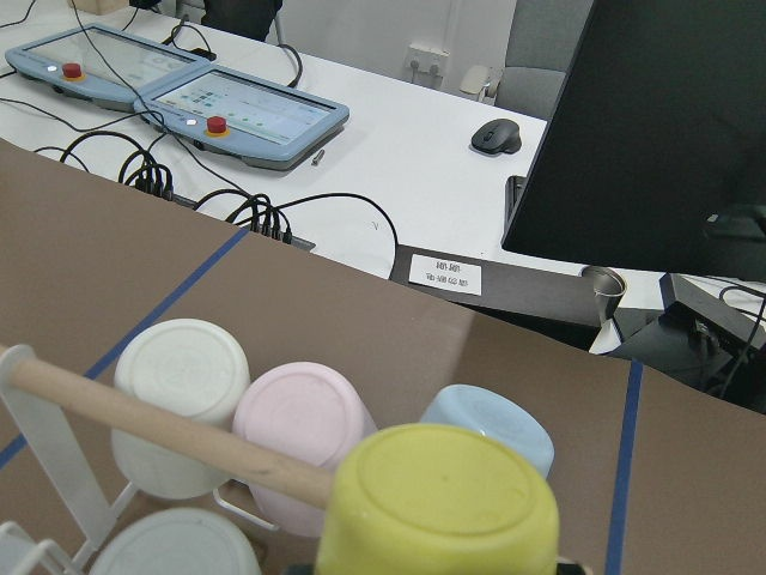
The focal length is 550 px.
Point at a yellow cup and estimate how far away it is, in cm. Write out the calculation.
Pixel: (432, 500)
Opposite edges: (330, 499), (553, 499)
Size in pixels = 553 − 330 = 223 px
True size ≈ 4.7 cm
Depth = focal length × true size ÷ size in pixels = 550 × 4.7 ÷ 223 = 11.6 cm
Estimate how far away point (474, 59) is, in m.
2.300
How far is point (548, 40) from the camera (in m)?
1.566
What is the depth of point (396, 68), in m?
2.431
